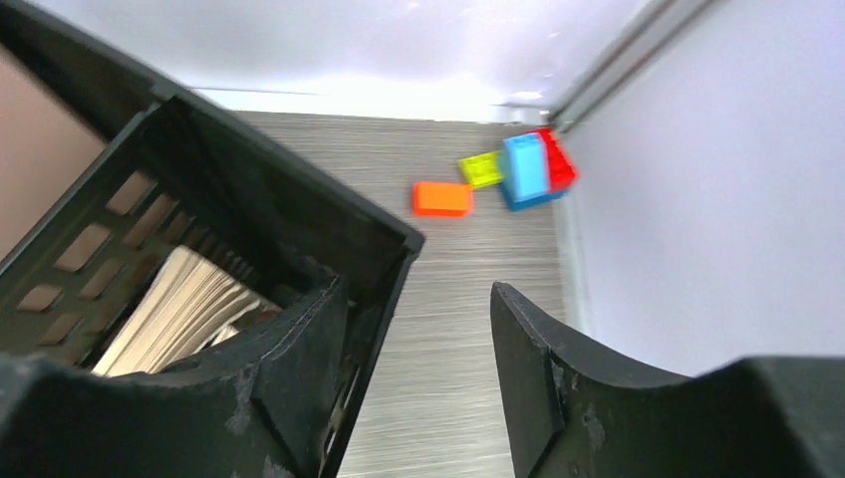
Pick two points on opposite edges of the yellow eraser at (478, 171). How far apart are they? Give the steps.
Actual size ≈ 3.5 cm
Opposite edges: (463, 175), (496, 167)
Apparent size = √((496 - 463)² + (175 - 167)²) = 34 px
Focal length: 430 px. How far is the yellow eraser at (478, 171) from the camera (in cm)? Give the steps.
Distance = focal length · actual size / apparent size = 430 · 3.5 / 34 = 44.3 cm
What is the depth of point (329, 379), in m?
0.123
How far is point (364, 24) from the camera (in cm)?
34.8
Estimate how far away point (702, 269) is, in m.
0.317
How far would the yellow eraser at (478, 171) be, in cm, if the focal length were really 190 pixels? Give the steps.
Distance = focal length · actual size / apparent size = 190 · 3.5 / 34 = 19.6 cm
